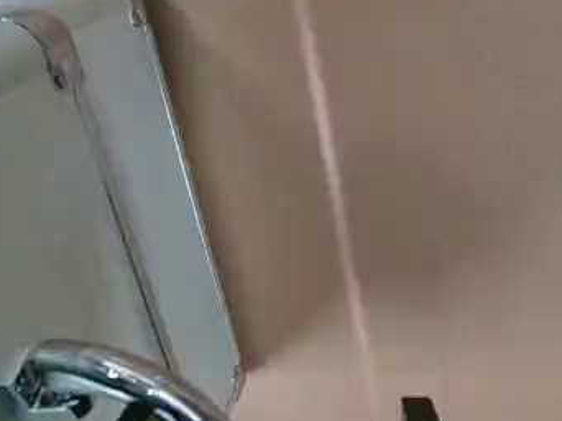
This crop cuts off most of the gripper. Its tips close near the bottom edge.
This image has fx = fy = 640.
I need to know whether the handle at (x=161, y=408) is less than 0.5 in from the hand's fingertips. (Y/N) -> N
